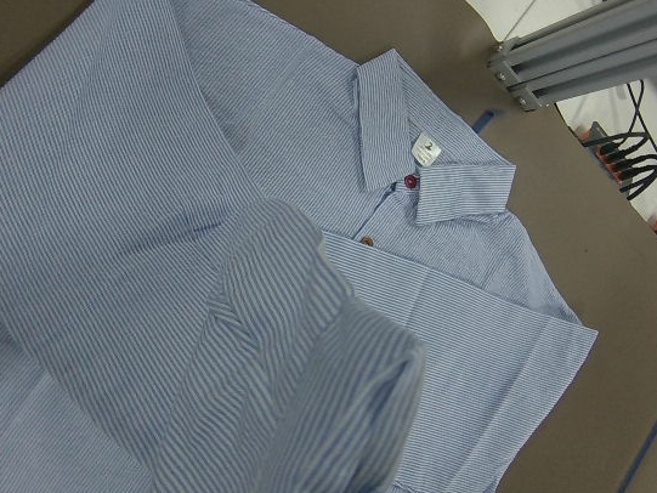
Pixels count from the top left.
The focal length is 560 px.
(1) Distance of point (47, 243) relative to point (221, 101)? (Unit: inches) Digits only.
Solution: 6.5
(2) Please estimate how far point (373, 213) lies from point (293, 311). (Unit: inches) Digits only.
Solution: 10.9
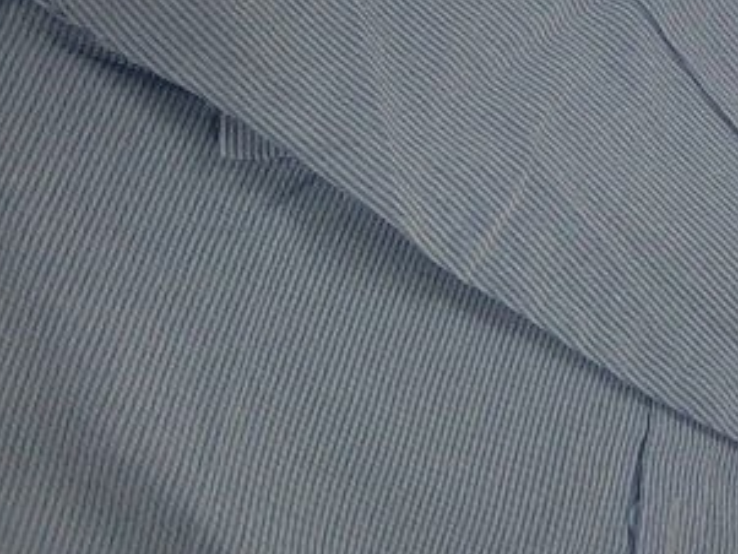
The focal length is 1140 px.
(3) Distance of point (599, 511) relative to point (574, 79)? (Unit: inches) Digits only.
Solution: 5.6
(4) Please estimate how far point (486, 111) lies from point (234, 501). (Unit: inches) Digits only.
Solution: 5.6
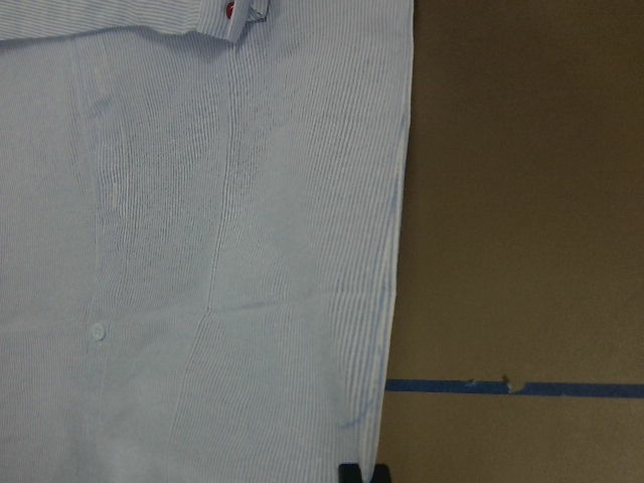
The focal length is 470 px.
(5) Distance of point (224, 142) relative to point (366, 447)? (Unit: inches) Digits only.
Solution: 9.7
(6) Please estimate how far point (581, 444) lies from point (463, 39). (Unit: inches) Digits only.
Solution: 11.0
